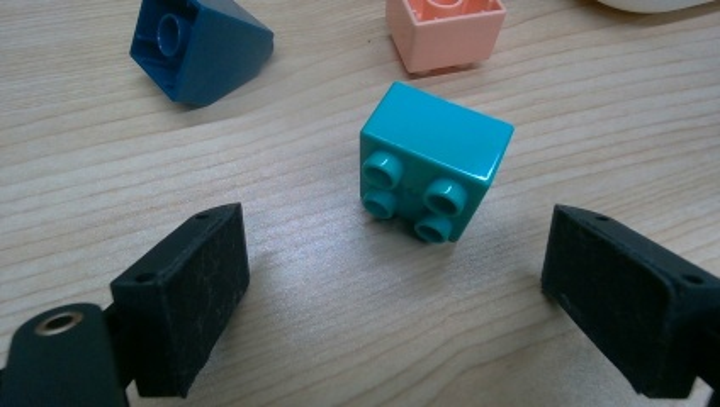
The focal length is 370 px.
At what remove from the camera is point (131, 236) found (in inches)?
4.26

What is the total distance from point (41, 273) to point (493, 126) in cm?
12.8

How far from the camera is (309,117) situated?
0.424 feet

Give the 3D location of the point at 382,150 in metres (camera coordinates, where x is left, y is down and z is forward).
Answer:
(-0.005, -0.013, 0.087)

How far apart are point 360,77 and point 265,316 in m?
0.091

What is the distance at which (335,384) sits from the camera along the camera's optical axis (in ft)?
0.294

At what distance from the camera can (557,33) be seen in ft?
0.494

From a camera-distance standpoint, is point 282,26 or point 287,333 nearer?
point 287,333

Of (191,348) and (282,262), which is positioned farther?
(282,262)

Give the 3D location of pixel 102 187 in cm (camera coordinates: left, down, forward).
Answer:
(8.2, -0.5, 11.6)

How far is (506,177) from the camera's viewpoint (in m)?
0.118

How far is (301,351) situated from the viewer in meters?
0.093

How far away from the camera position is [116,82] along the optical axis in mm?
137

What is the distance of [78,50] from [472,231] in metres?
0.165

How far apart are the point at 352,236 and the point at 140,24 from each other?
0.102 metres

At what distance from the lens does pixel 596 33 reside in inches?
5.93

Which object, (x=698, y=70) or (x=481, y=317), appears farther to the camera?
(x=698, y=70)

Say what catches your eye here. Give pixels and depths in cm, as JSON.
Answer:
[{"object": "teal brick", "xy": [435, 172], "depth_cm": 8.4}, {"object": "salmon brick", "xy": [444, 31], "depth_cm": 12.0}, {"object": "navy sloped brick", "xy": [197, 51], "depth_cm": 11.5}]
